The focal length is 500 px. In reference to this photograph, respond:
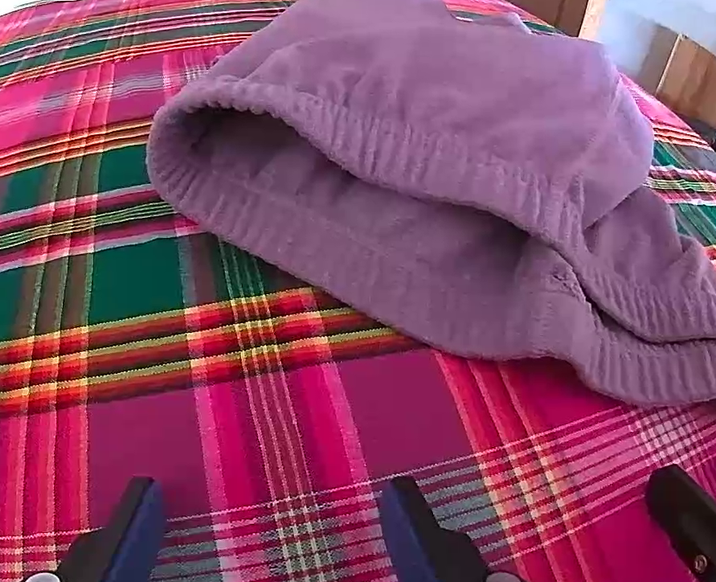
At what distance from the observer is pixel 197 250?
0.177 metres

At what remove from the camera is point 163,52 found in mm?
311

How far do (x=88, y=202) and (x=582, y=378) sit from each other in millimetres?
205

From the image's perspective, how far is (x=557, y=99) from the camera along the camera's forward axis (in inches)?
7.45

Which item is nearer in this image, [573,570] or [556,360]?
[573,570]

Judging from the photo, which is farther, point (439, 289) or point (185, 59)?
point (185, 59)

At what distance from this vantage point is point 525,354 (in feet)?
0.476

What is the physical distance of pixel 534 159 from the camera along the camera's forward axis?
17.1 cm

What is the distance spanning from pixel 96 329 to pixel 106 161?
0.106 m

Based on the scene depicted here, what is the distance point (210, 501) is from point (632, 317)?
0.157 m

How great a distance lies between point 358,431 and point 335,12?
20.2 cm

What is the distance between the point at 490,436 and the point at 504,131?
0.359ft

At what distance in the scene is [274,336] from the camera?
15.6cm

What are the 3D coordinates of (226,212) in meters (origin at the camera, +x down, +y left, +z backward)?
(-0.027, 0.044, -0.163)

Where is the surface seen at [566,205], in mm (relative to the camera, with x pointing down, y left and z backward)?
(-32, -75, -165)

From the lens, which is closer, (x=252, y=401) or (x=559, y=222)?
(x=252, y=401)

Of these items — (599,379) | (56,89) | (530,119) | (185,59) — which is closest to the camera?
(599,379)

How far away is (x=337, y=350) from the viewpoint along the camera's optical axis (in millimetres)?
155

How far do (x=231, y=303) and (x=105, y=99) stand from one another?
0.191 m

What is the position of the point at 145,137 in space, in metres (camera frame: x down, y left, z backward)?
(-0.083, 0.106, -0.230)

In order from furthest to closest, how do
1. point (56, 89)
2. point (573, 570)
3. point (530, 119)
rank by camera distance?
1. point (56, 89)
2. point (530, 119)
3. point (573, 570)

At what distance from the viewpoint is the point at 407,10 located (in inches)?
10.25

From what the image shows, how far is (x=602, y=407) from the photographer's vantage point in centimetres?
15.5
